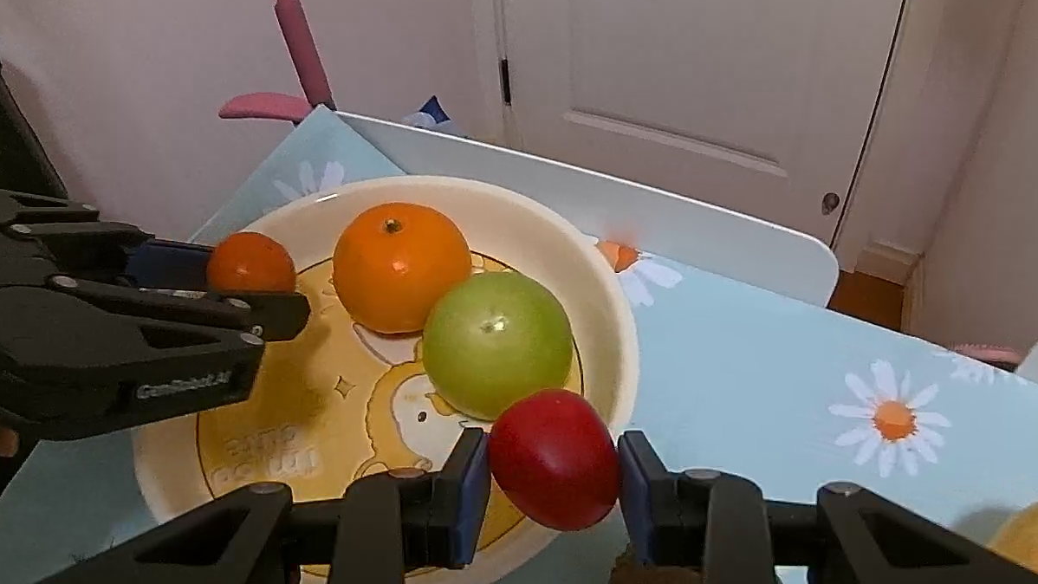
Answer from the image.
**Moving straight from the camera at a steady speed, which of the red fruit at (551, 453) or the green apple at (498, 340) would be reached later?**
The green apple

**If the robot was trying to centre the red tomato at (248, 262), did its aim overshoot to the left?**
No

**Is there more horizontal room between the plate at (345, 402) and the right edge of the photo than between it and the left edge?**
Yes

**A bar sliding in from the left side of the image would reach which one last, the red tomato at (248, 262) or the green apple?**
The green apple

